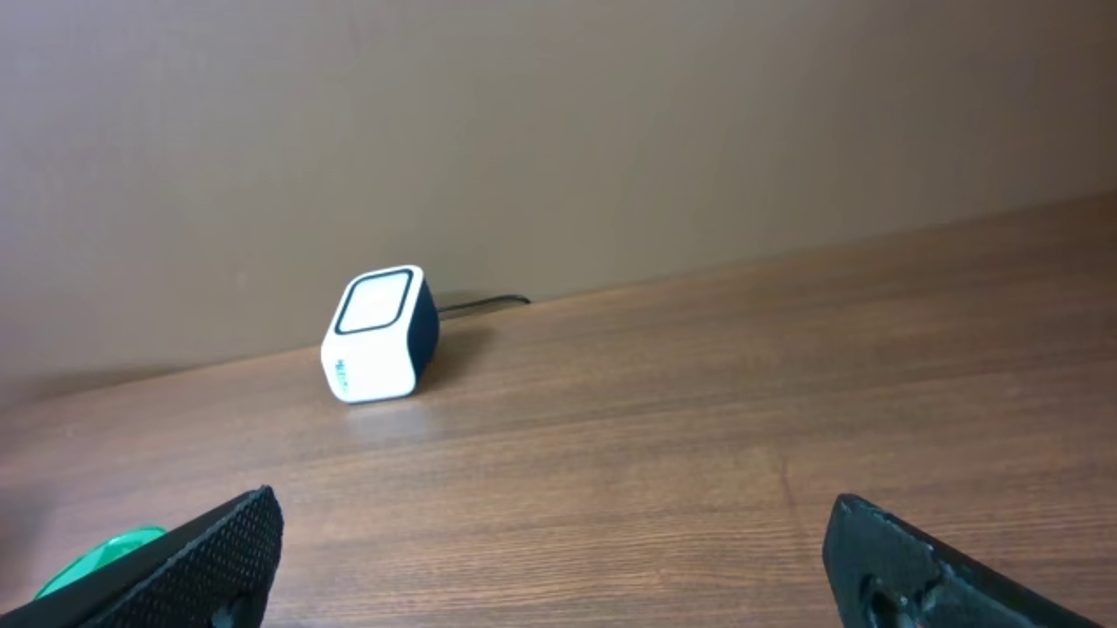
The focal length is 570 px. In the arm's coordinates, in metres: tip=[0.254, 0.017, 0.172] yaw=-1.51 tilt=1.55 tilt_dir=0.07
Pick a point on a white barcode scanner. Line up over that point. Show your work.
White barcode scanner: pixel (381, 337)
Spot straight below the gripper: below the picture
Error right in the picture ≈ -0.194 m
Error up in the picture ≈ 0.379 m
Picture right, in the arm's axes = (cos(yaw), sin(yaw)) = (cos(-1.51), sin(-1.51)) = (0.061, -0.998)
Picture up, in the arm's axes = (-sin(yaw), cos(yaw)) = (0.998, 0.061)
Move = error right * picture right + error up * picture up = -0.194 * (0.061, -0.998) + 0.379 * (0.998, 0.061) = (0.366, 0.217) m
Goal = tip + move = (0.254, 0.017) + (0.366, 0.217) = (0.620, 0.234) m
Length of the move = sqrt(0.366^2 + 0.217^2) = 0.425 m
Already lined up (within 0.02 m)? 0.425 >= 0.02, so no
